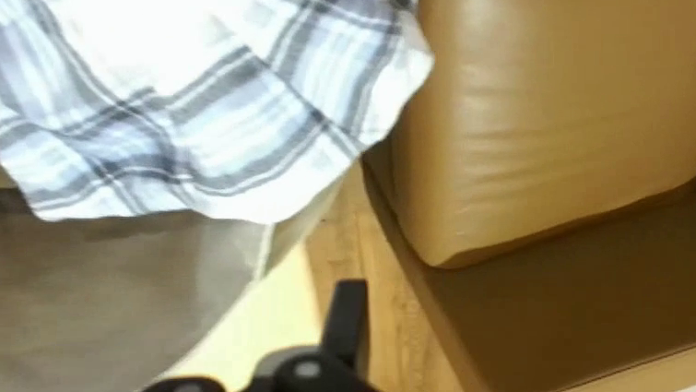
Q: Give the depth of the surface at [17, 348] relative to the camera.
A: Its depth is about 43.7 centimeters.
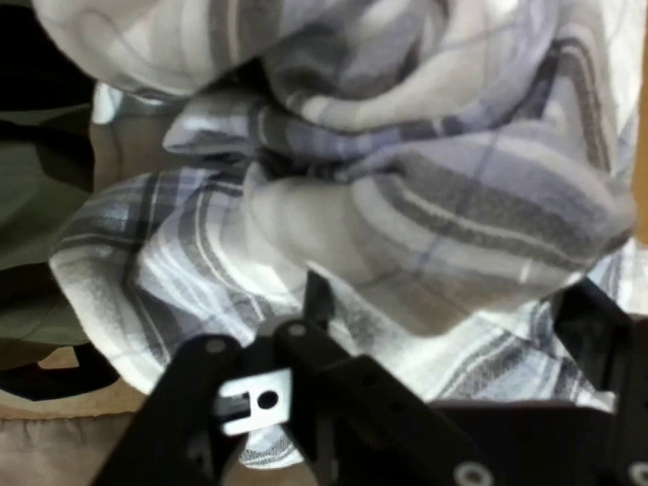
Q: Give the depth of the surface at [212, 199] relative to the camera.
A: Its depth is about 18.2 centimeters.
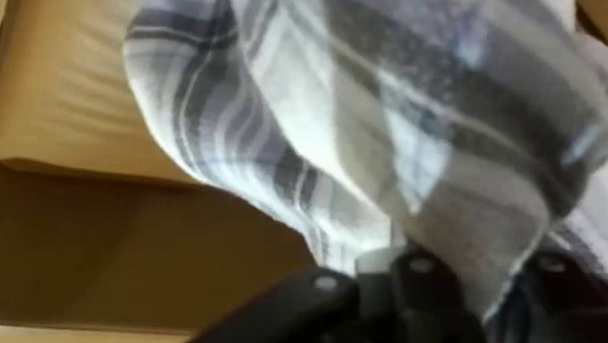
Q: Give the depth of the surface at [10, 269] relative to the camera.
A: Its depth is about 91.2 centimeters.
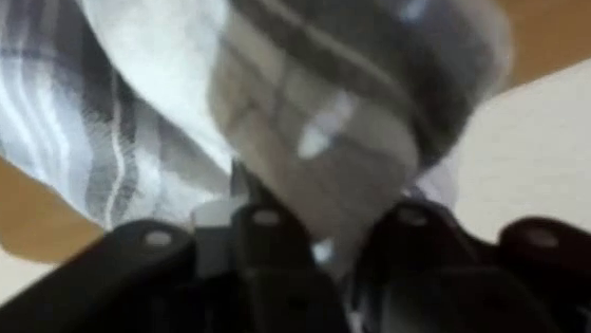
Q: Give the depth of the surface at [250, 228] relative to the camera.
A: Its depth is about 12.6 centimeters.
